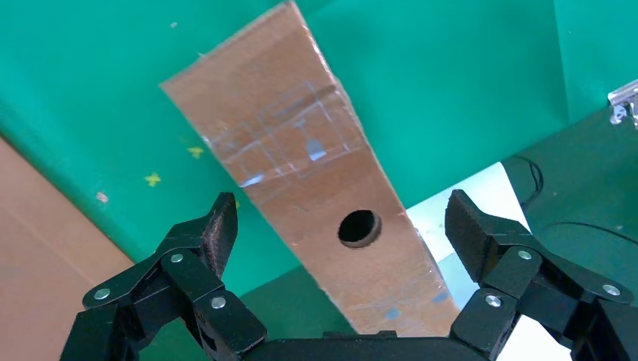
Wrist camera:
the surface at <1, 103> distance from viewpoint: 31.6 cm.
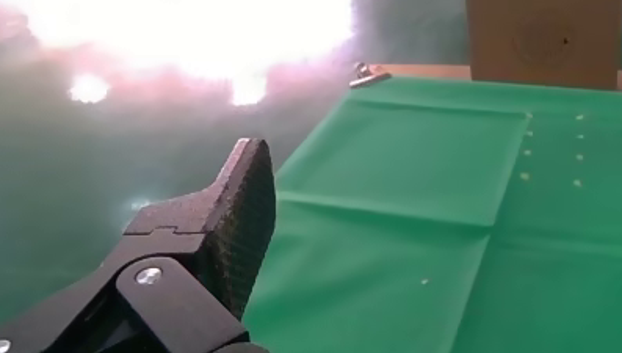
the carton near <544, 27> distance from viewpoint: 170.9 cm.
